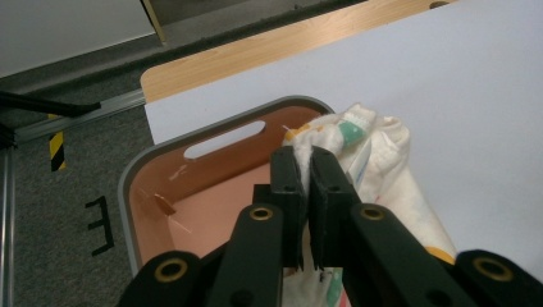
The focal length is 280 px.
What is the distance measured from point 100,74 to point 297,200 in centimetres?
146.8

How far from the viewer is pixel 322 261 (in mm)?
81

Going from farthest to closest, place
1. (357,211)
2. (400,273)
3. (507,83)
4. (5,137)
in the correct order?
(5,137)
(507,83)
(357,211)
(400,273)

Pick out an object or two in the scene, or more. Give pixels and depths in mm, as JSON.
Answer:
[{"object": "bin", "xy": [210, 186], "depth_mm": 307}]

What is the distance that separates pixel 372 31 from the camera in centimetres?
44.7

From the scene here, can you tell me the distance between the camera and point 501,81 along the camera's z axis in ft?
1.270

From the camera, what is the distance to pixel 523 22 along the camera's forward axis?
1.479 ft

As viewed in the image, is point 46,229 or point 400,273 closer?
point 400,273

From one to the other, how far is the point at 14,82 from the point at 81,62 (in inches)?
10.38

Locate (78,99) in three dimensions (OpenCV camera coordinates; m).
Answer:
(-0.841, -0.238, 1.201)

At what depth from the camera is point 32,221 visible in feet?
3.033

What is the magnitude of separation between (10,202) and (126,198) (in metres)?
1.097

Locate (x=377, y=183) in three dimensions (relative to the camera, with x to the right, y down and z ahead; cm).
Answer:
(4.6, 1.3, 12.2)

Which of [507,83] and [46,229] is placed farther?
[46,229]

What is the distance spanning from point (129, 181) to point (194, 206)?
0.085 m

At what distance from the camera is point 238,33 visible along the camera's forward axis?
1398 mm

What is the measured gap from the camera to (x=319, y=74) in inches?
15.74

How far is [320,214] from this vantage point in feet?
0.265
